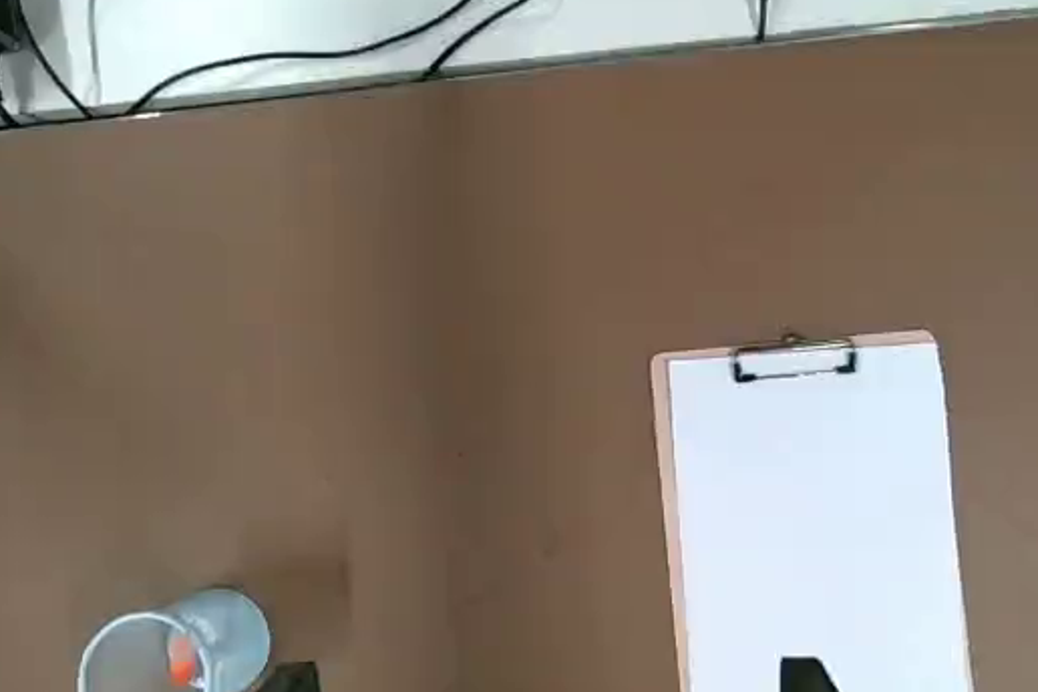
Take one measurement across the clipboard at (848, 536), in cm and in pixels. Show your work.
Actual span ≈ 22.2 cm
Edge pixels: (668, 554), (955, 526)
Apparent span = sqrt((955 - 668)^2 + (554 - 526)^2) = 288 px
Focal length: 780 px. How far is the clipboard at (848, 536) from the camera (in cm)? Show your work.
Distance = focal length * actual span / apparent span = 780 * 22.2 / 288 = 60.1 cm
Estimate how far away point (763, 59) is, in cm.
62.5
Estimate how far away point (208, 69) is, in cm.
63.8
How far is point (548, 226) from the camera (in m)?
0.62
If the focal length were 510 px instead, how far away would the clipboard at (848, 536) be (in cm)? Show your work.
Distance = focal length * actual span / apparent span = 510 * 22.2 / 288 = 39.3 cm
